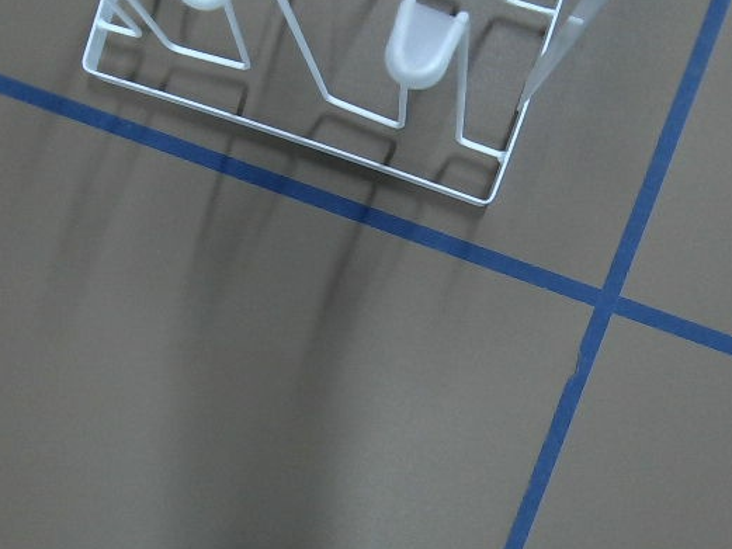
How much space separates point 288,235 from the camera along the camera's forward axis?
353mm

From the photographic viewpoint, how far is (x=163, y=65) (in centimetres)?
35.2

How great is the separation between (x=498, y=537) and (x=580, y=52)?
264 mm

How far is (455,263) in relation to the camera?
1.146 feet

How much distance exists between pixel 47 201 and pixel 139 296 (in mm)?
73

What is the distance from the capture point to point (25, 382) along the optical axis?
359 mm

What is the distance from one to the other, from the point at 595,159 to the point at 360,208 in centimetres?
12.8

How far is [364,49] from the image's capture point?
0.35 metres

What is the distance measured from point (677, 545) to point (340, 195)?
262mm

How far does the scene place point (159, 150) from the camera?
355 mm

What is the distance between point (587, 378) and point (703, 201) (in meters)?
0.11

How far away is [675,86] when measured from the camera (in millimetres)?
343

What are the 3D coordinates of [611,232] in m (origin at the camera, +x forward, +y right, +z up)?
(0.346, 0.131, 0.023)

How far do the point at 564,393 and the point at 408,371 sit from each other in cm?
8.4

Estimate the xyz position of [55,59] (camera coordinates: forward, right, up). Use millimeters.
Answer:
(356, -169, 117)

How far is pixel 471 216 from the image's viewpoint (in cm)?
34.8

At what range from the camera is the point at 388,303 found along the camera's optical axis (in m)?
0.35

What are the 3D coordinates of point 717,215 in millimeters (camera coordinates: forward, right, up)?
(343, 186, 31)
